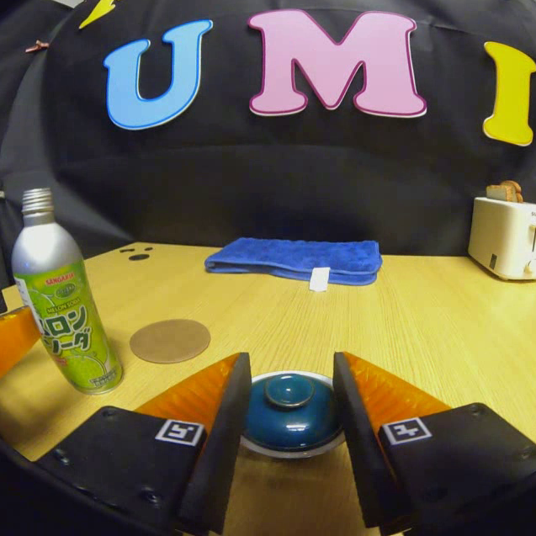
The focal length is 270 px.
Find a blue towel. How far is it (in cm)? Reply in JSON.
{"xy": [279, 257], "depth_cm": 59.2}
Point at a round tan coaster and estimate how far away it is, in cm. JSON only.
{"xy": [167, 341], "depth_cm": 27.6}
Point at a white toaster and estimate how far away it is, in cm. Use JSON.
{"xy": [512, 225], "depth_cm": 38.1}
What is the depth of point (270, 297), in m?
0.431
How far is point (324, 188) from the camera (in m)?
0.602
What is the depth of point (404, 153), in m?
0.530
